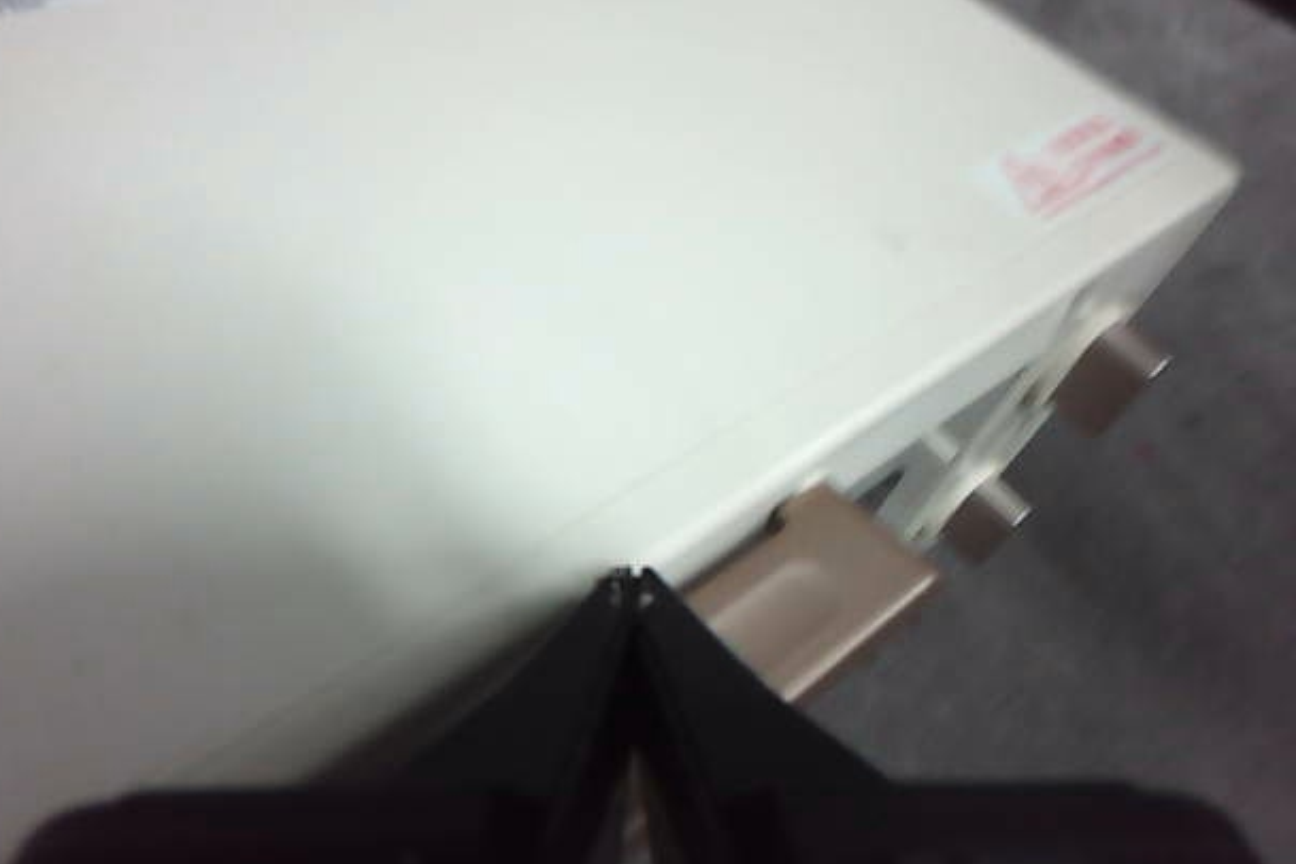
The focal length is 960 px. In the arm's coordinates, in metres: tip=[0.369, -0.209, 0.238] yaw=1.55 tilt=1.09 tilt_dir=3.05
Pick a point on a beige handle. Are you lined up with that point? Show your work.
Beige handle: pixel (818, 607)
Where the gripper would land, going straight down: (624, 695)
Gap right in the image ≈ 0.034 m
Gap up in the image ≈ 0.021 m
Image right, in the arm's axes = (cos(yaw), sin(yaw)) = (cos(1.55), sin(1.55)) = (0.021, 1.000)
Image up, in the arm's axes = (-sin(yaw), cos(yaw)) = (-1.000, 0.021)
Move = gap right × image right + gap up × image up = 0.034 × (0.021, 1.000) + 0.021 × (-1.000, 0.021) = (-0.020, 0.034) m
Goal = tip + move = (0.369, -0.209) + (-0.020, 0.034) = (0.349, -0.175) m
Length of the move = √((-0.020)² + 0.034²) = 0.039 m
Lined up (within 0.02 m)? 0.039 ≥ 0.02, so no
